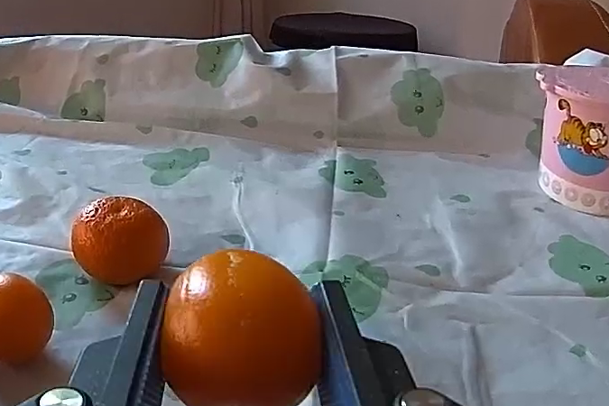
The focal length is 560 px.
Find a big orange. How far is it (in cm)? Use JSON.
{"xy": [241, 335], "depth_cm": 9.6}
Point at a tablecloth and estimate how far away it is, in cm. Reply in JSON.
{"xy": [454, 254], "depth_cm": 27.7}
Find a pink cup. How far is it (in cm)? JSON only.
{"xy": [602, 151], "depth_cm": 29.9}
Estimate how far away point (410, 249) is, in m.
0.28
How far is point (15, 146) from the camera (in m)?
0.42
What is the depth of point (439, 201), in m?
0.34
